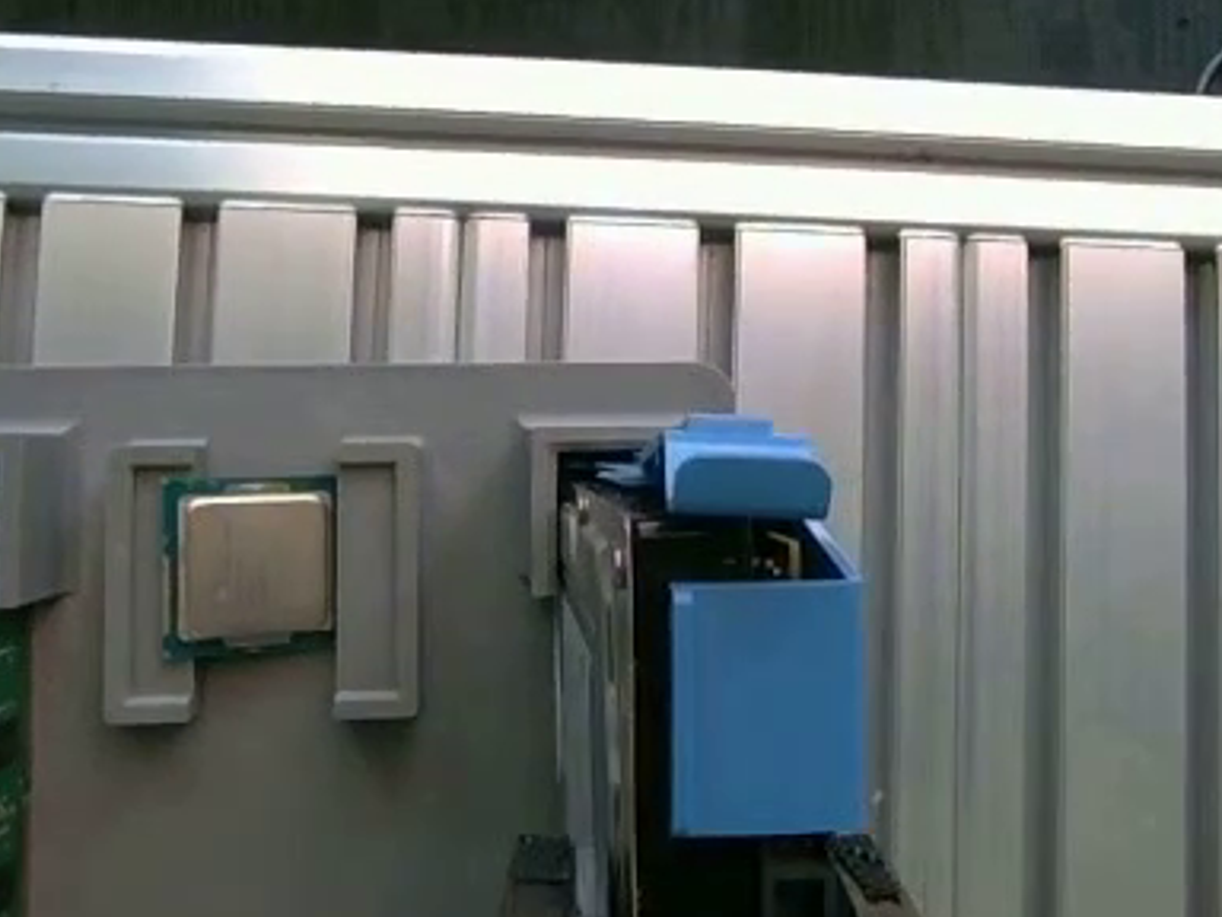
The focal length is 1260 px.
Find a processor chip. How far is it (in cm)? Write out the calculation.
Position in the image: (249, 539)
Endpoints: (249, 482), (249, 647)
Size in the image = 647 - 482 = 165 px
Physical size ≈ 3.5 cm
Distance from the camera = focal length · physical size / size in the image = 1260 · 3.5 / 165 = 26.7 cm
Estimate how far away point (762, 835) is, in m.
0.131
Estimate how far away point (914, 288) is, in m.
0.299
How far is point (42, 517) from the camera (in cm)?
25.6
